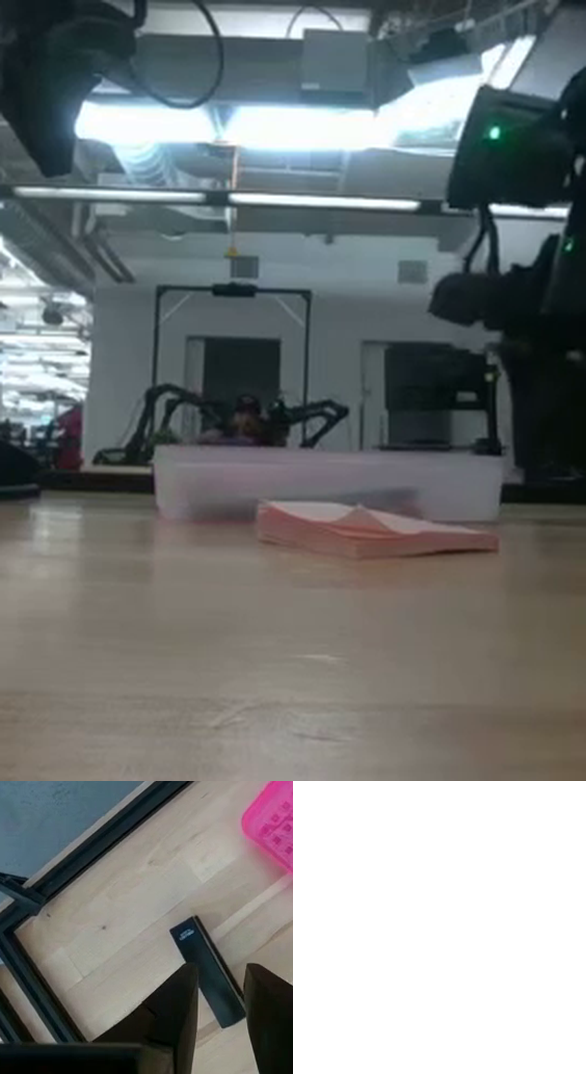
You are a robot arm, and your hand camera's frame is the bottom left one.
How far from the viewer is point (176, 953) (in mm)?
384

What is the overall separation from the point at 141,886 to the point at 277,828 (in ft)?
0.55

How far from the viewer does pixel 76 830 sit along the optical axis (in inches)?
51.66

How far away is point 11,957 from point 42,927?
5.0 cm

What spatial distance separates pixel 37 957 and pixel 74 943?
5.1 cm

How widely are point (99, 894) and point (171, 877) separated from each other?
89 mm

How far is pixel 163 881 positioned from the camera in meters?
0.39

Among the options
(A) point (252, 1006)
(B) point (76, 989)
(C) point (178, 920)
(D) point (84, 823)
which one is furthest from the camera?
(D) point (84, 823)

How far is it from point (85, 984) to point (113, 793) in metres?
1.03

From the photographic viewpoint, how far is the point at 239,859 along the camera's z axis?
365mm

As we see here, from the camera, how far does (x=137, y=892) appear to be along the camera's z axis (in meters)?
0.40

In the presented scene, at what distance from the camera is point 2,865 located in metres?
1.40

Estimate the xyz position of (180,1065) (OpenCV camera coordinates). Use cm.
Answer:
(0.7, 2.8, 6.8)

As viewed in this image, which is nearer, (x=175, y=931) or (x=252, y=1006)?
(x=252, y=1006)

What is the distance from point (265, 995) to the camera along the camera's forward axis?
7.9 cm

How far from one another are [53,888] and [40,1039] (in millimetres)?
179

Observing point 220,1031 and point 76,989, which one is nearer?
point 220,1031

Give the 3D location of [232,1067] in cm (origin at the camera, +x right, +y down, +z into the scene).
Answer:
(9.5, 15.4, 36.3)

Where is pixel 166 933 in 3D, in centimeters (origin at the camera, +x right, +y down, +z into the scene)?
(2.4, 0.6, 38.8)

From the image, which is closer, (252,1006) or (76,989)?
(252,1006)

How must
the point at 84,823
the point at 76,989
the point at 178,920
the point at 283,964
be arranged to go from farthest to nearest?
the point at 84,823, the point at 76,989, the point at 178,920, the point at 283,964

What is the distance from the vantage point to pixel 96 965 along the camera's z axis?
16.16 inches

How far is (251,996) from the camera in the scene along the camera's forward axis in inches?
3.52
